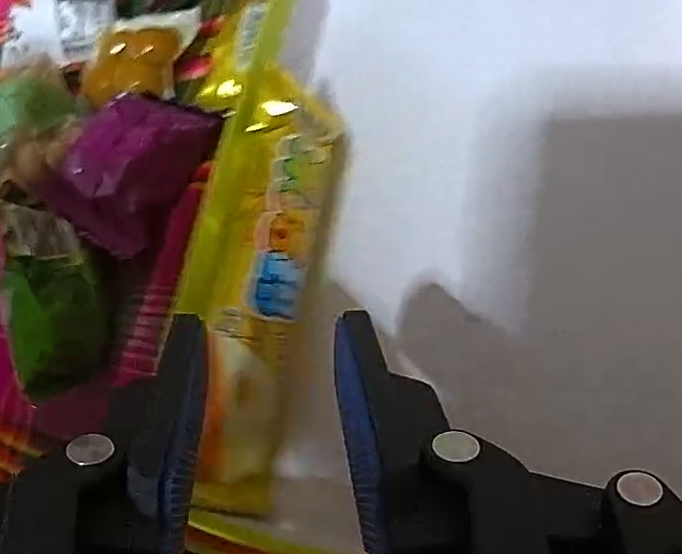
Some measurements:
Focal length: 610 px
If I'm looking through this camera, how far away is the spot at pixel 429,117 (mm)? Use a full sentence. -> In this image, the depth of the spot at pixel 429,117 is roughly 194 mm.
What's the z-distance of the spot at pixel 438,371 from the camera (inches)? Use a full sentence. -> The distance between the lens and the spot at pixel 438,371 is 6.3 in.
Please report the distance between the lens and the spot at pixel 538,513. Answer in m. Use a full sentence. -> In camera coordinates, the spot at pixel 538,513 has a depth of 0.072 m.
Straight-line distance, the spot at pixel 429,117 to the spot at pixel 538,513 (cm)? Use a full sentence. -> Measured point to point, the spot at pixel 429,117 and the spot at pixel 538,513 are 14.7 cm apart.
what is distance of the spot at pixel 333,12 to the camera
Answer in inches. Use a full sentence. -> The depth of the spot at pixel 333,12 is 9.1 in.
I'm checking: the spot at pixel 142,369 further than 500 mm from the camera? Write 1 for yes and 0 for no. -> 0
